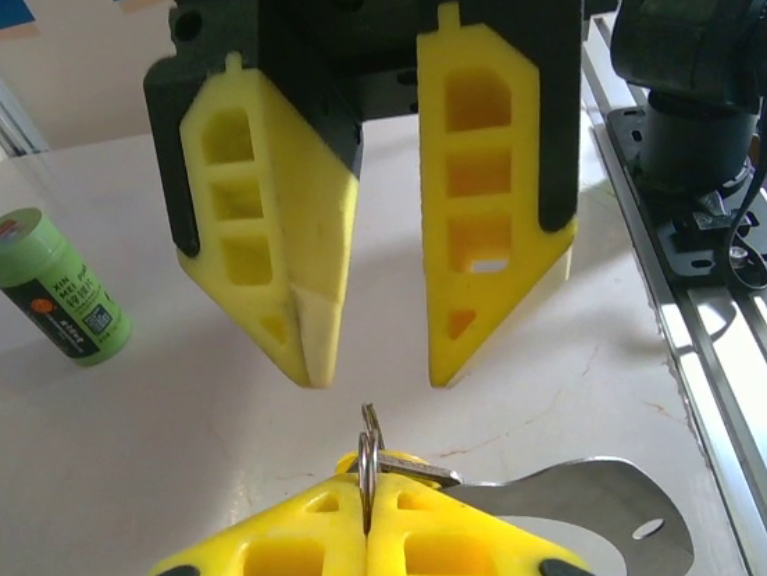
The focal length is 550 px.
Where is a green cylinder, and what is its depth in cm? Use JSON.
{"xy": [49, 287], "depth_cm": 34.4}
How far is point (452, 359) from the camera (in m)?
0.101
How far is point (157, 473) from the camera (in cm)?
31.6
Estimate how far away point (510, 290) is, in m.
0.095
